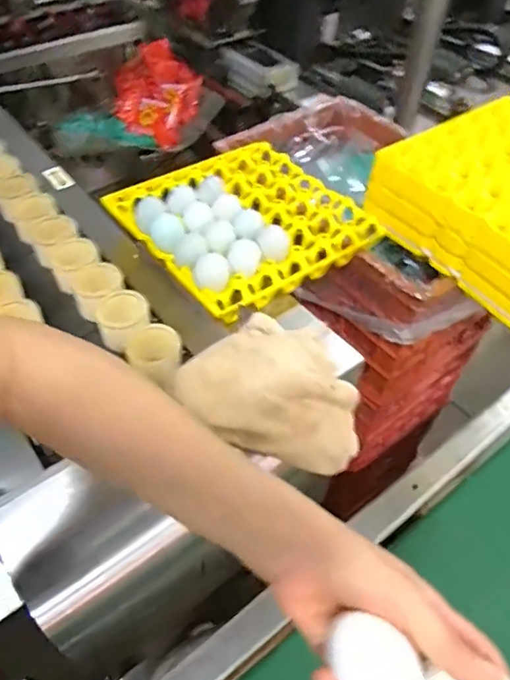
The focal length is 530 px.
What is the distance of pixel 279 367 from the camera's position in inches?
20.17

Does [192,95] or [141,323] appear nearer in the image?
[141,323]

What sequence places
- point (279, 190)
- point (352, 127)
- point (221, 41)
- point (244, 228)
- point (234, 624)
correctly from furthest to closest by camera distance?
point (221, 41), point (352, 127), point (279, 190), point (244, 228), point (234, 624)

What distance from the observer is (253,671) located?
535 mm

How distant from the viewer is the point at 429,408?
1.106 metres

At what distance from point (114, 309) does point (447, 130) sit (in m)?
0.508

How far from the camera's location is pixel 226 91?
1713 millimetres

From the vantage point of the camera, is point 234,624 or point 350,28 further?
point 350,28

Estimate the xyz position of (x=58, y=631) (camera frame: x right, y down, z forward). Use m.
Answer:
(-0.158, 0.235, 0.420)

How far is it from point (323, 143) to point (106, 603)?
0.865 m

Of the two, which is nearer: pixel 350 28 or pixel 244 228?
pixel 244 228

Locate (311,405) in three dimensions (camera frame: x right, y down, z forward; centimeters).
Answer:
(5.3, 6.2, 50.4)

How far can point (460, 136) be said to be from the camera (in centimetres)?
72.4

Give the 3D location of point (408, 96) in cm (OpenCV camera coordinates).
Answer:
(39.2, -62.5, 136.6)

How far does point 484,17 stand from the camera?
6.601 ft

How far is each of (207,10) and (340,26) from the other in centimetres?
43.5

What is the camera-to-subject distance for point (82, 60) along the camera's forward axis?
154.1 centimetres

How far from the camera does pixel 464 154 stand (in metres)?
0.703

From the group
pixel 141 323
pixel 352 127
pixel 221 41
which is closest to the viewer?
pixel 141 323

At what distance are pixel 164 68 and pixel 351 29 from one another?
2.119 ft

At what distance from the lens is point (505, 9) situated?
2027mm

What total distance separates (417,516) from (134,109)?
5.127 ft

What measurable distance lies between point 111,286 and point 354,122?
0.634m
